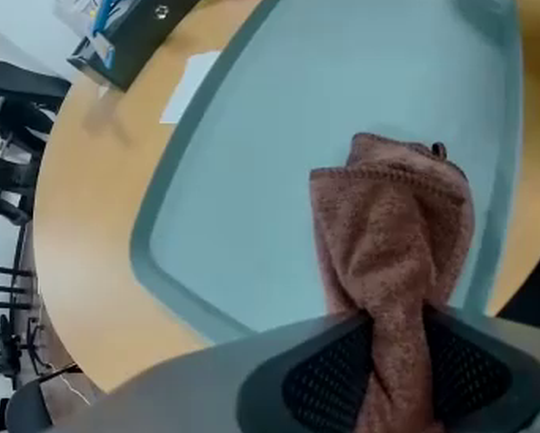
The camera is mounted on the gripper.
### which is nearer, the reddish-brown cloth @ <390, 228> or the teal tray @ <299, 92>
the reddish-brown cloth

### The spot at pixel <537, 52> — depth?
8 centimetres

### Check if the spot at pixel <414, 240> is closer to camera than the spot at pixel <315, 160>. Return a boolean.
true

### How far off is the reddish-brown cloth @ <390, 228> from the spot at pixel <335, 389>?
7 centimetres

### What's the spatial distance between the spot at pixel <526, 222> and the teal tray @ <299, 92>?
17 centimetres

### For this image, determine the depth of the spot at pixel <453, 245>.
10 centimetres

